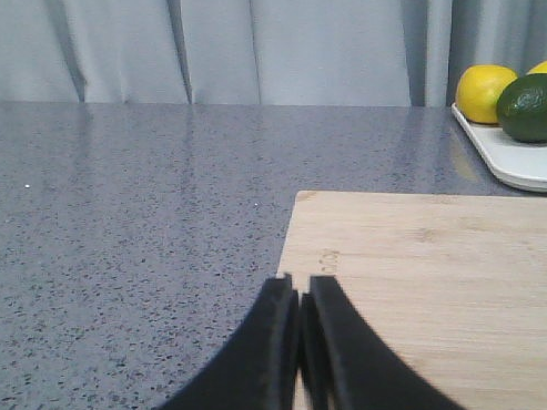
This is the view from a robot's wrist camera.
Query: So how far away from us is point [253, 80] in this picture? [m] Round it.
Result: 0.69 m
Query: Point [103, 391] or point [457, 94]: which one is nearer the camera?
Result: point [103, 391]
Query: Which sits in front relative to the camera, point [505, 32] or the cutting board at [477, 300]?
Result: the cutting board at [477, 300]
